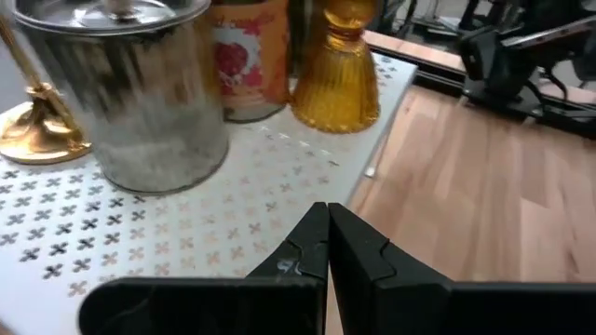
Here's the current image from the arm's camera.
Taking depth into account, what's the distance between the spot at pixel 186,274 and the spot at pixel 312,159?

10.0 cm.

Please report the distance between the lens and the spot at pixel 186,274.

14.0 cm.

Could you estimate how far the spot at pixel 312,159 is from the camera?

19.7 cm.

So how far is the spot at pixel 142,49 from the spot at pixel 382,192?

32.4 cm.

Guess how far the spot at pixel 88,283 is from the lens.

13.3 cm.

What's the range from the camera to the spot at pixel 538,243?

34.8 cm.

Please report the distance between the lens and the spot at pixel 142,49.

11.9 cm.

camera to the spot at pixel 496,46 distance pls

36.0 cm.

